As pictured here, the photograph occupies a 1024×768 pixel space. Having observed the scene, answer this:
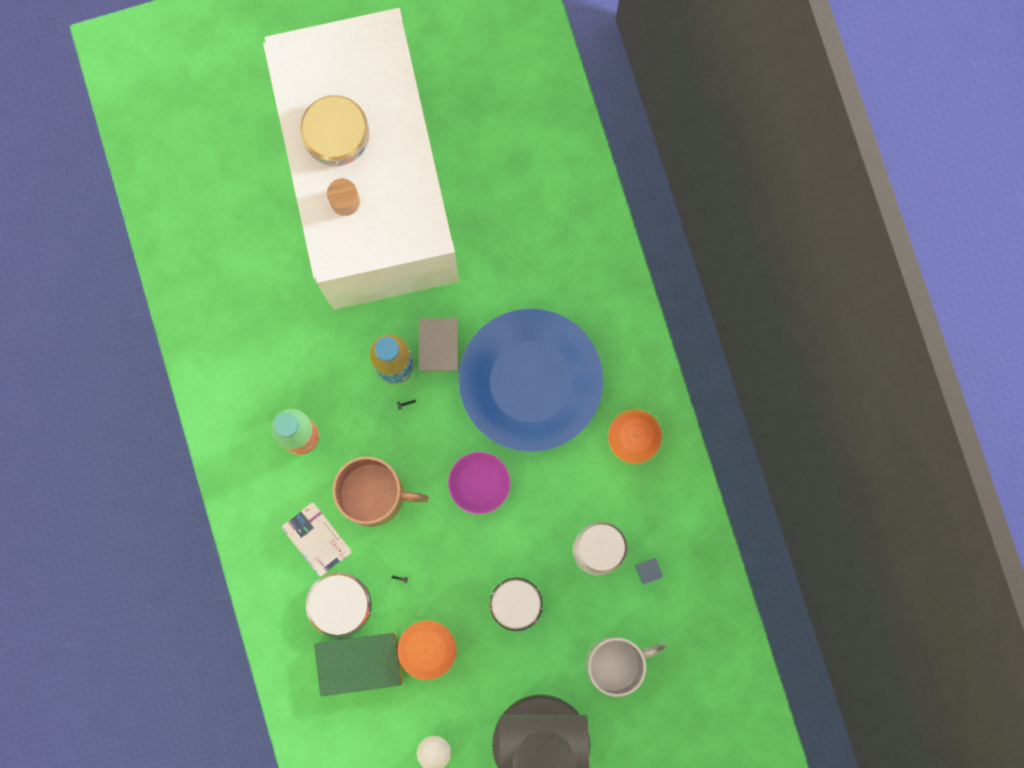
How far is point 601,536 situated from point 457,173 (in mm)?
554

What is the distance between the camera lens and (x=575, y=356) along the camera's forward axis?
2328 mm

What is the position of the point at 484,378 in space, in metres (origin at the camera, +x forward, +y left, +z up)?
(2.326, 0.037, 0.007)

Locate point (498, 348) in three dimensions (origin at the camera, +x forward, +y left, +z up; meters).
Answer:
(2.332, 0.018, 0.048)

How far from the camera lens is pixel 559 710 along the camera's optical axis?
2242 mm

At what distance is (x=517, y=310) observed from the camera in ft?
7.615

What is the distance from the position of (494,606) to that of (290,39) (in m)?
0.771

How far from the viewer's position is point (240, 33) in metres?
2.397

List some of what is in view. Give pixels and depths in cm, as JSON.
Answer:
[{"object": "bowl", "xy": [479, 482], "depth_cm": 231.1}, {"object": "bottle", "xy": [295, 432], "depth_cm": 217.2}]

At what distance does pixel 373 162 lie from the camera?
2169 millimetres

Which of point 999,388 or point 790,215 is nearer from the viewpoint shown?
point 790,215

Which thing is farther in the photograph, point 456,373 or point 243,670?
point 243,670

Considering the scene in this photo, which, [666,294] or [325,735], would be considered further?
[666,294]

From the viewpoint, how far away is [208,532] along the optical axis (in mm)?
3009

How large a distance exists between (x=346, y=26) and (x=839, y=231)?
0.684 metres

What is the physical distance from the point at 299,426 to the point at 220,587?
2.938 ft

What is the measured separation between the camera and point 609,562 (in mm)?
2180

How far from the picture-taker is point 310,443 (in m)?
2.257
